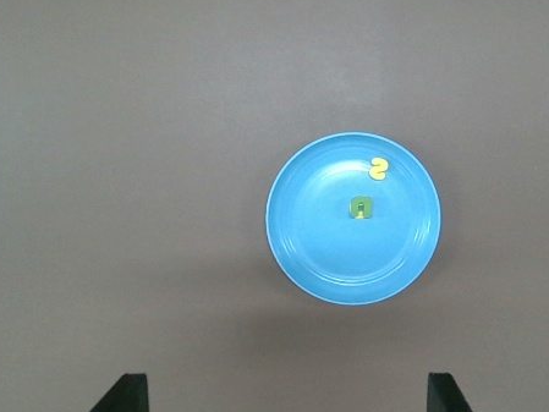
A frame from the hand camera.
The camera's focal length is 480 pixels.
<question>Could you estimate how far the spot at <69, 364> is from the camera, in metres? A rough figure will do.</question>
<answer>Approximately 0.60 metres.</answer>
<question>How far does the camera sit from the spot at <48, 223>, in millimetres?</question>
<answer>It's 583 millimetres away.</answer>
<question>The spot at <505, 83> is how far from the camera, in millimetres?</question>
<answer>The spot at <505, 83> sits about 522 millimetres away.</answer>
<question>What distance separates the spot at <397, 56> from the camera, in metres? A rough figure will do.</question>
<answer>I'd estimate 0.53 metres.</answer>
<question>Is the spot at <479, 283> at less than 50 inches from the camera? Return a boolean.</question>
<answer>true</answer>
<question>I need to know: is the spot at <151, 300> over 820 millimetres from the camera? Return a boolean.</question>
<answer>false</answer>
